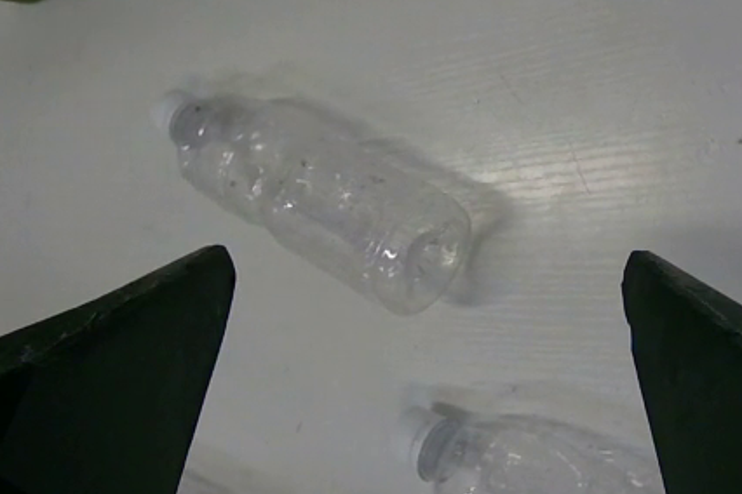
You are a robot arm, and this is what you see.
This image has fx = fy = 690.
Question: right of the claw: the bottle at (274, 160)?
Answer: no

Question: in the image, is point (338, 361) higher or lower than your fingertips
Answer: Lower.

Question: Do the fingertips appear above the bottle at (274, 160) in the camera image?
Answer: No.

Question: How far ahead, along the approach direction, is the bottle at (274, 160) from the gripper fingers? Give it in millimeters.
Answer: Approximately 192 millimeters.

